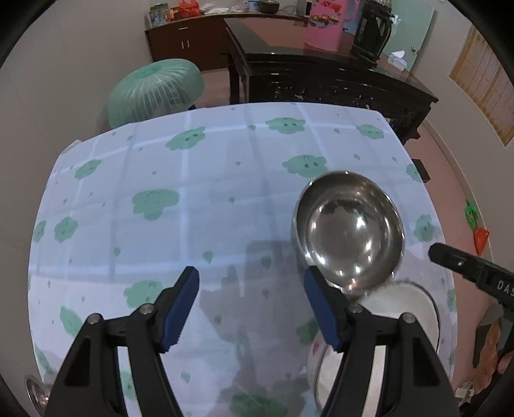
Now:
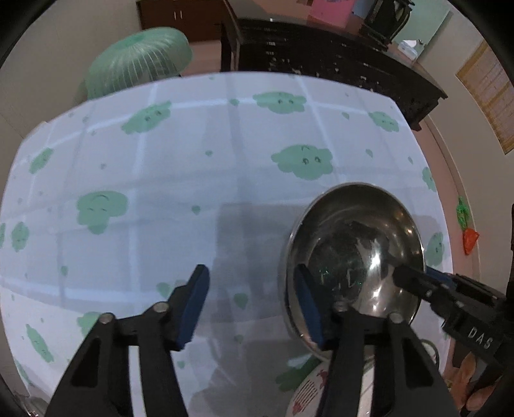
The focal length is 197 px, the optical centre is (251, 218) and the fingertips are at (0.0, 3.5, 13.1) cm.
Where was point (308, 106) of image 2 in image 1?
[307, 126]
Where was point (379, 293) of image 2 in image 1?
[373, 261]
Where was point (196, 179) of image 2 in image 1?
[230, 180]
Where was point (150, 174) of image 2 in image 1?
[195, 178]
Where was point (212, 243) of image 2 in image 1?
[244, 222]
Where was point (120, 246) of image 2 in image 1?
[173, 227]
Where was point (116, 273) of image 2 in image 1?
[169, 248]
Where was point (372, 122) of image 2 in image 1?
[359, 133]
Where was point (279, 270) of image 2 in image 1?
[292, 238]
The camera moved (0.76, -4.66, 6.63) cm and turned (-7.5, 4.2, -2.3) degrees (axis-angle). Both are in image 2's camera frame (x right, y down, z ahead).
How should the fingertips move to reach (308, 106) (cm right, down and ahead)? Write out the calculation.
Match in image 1: (307, 126)
Lens distortion: too large to triangulate
Depth by eye ≈ 21.3 cm
Right of the camera ≈ 7.2 cm
Down from the camera ≈ -14.3 cm
Offset = (right, down, depth) - fingertips = (7.2, -14.3, 21.3) - (0.0, 3.5, 13.1) = (7.2, -17.8, 8.2) cm
Between the fingers? no
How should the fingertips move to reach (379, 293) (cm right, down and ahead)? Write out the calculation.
Match in image 1: (373, 261)
Lens distortion: too large to triangulate
Depth by eye ≈ 13.3 cm
Right of the camera ≈ 10.9 cm
Down from the camera ≈ 6.3 cm
Offset = (right, down, depth) - fingertips = (10.9, 6.3, 13.3) - (0.0, 3.5, 13.1) = (10.9, 2.8, 0.2) cm
Between the fingers? no
